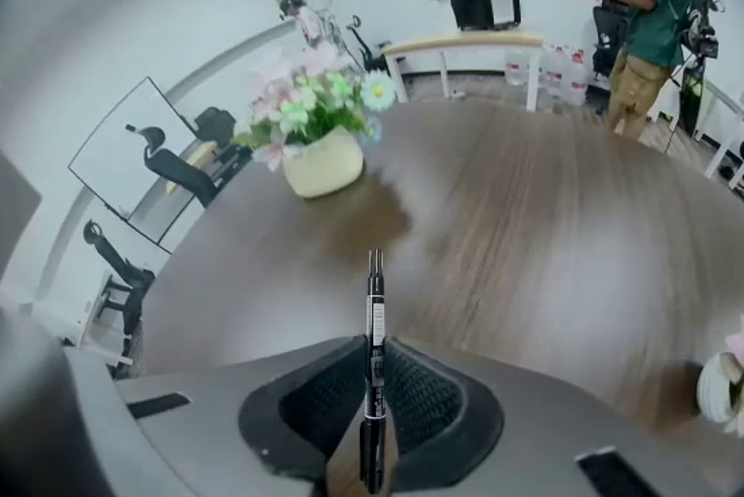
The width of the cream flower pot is 7.9 centimeters.
